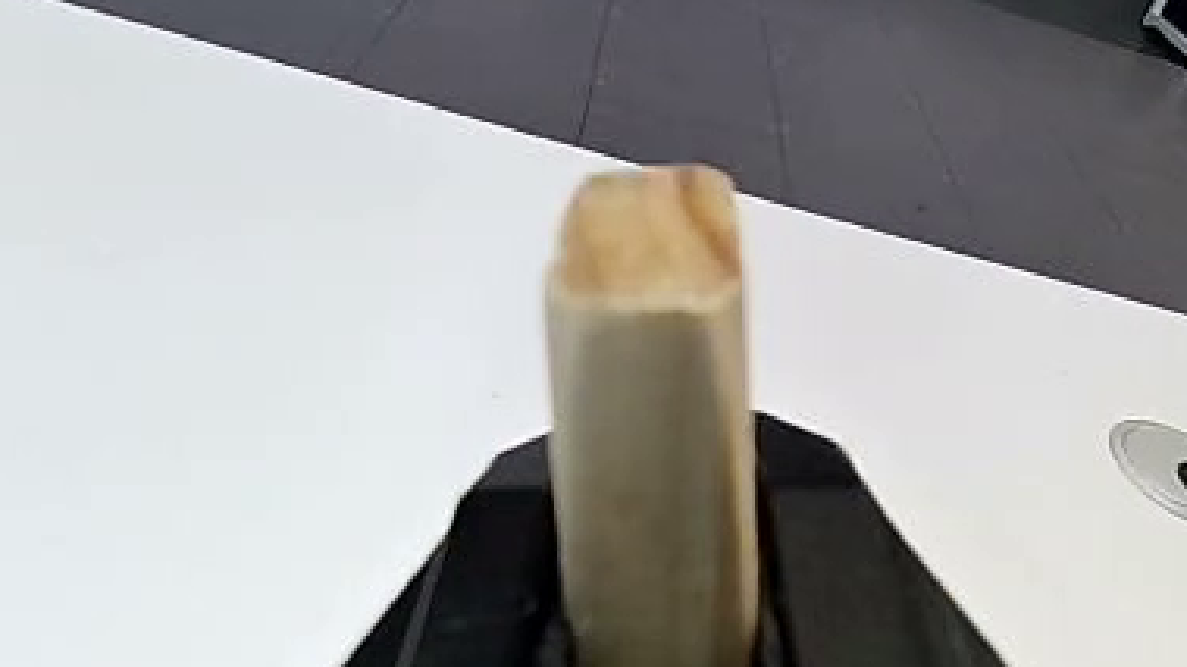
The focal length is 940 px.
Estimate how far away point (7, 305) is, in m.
0.292
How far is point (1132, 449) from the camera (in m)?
0.418
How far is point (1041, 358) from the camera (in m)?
0.456
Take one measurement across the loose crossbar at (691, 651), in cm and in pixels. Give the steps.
Actual span ≈ 1.3 cm
Endpoints: (575, 656), (754, 649)
Span in pixels = √((754 - 575)² + (656 - 649)²) = 179 px
